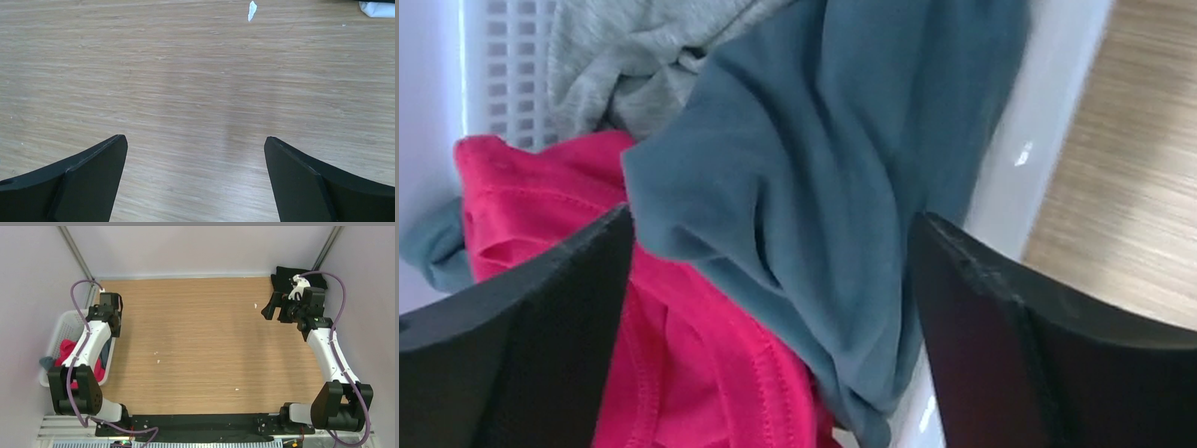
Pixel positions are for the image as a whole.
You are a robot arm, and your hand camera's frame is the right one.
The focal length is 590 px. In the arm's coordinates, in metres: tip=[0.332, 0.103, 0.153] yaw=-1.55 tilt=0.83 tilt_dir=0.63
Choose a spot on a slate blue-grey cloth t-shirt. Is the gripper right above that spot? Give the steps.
Slate blue-grey cloth t-shirt: pixel (833, 132)
Spot straight below the gripper: (856, 177)
Offset right in the image ≈ -0.009 m
Offset up in the image ≈ 0.014 m
Image right, in the arm's axes = (cos(yaw), sin(yaw)) = (cos(-1.55), sin(-1.55)) = (0.021, -1.000)
Image up, in the arm's axes = (-sin(yaw), cos(yaw)) = (1.000, 0.021)
Move = offset right × image right + offset up × image up = -0.009 × (0.021, -1.000) + 0.014 × (1.000, 0.021) = (0.014, 0.009) m
Target = tip + move = (0.332, 0.103) + (0.014, 0.009) = (0.346, 0.112) m
Distance to move = √(0.014² + 0.009²) = 0.017 m
Lined up (within 0.02 m)? 0.017 < 0.02, so yes
